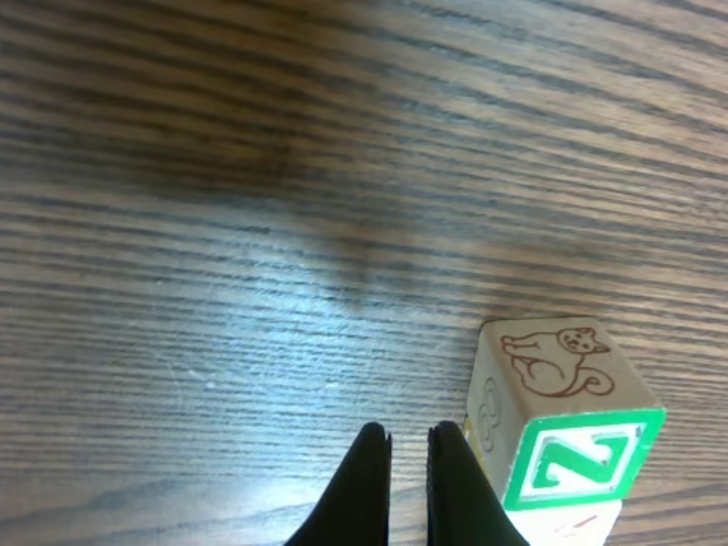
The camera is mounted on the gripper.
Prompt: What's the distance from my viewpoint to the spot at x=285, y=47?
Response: 8.2 cm

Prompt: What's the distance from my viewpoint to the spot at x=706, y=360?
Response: 12.9 cm

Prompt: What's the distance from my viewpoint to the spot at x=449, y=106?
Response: 8.9 cm

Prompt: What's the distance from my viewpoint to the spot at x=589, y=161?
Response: 9.6 cm

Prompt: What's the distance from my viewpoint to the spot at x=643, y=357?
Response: 12.6 cm

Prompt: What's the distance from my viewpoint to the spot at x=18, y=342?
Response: 10.9 cm

